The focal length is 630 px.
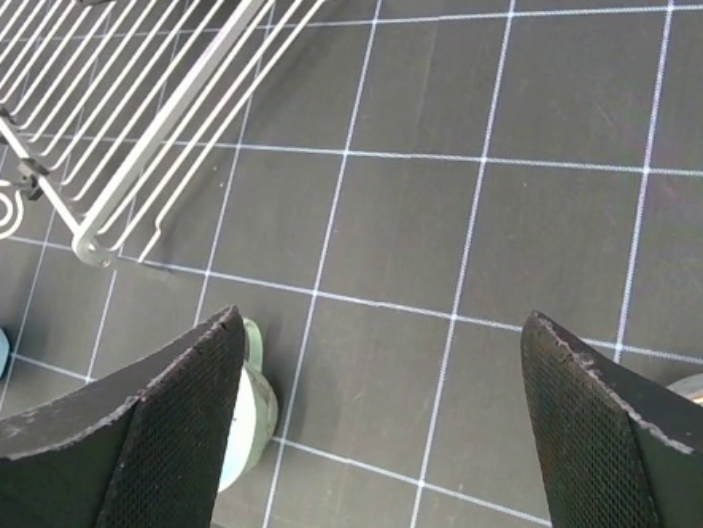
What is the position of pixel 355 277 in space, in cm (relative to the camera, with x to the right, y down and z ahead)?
(0.3, 1.0, 44.6)

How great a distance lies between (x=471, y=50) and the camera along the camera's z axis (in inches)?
17.14

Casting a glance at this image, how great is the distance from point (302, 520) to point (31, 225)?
40.6 cm

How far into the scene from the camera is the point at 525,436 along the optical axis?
14.61 inches

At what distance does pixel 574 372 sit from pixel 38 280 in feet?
1.98

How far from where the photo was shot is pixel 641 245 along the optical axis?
1.176ft

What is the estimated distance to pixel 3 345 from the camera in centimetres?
59.6

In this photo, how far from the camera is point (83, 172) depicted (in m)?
0.61

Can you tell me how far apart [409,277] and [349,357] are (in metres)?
0.07

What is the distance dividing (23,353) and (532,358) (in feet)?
1.90

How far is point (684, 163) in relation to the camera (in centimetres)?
35.5

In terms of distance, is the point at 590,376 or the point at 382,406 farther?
the point at 382,406

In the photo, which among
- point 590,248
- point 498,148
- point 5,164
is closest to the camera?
point 590,248

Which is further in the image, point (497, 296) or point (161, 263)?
point (161, 263)

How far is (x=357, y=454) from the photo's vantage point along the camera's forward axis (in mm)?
421

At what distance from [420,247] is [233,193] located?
175 millimetres

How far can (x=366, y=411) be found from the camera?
42.4cm

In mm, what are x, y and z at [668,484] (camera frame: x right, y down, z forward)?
(37, 25, 70)

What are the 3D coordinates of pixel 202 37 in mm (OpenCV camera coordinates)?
(-133, -204, 564)

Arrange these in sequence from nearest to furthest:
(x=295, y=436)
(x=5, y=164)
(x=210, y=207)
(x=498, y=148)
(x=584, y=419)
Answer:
1. (x=584, y=419)
2. (x=498, y=148)
3. (x=295, y=436)
4. (x=210, y=207)
5. (x=5, y=164)

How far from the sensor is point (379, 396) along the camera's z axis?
1.380 ft

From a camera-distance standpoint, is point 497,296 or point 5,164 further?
point 5,164

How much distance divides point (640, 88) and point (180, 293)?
376mm
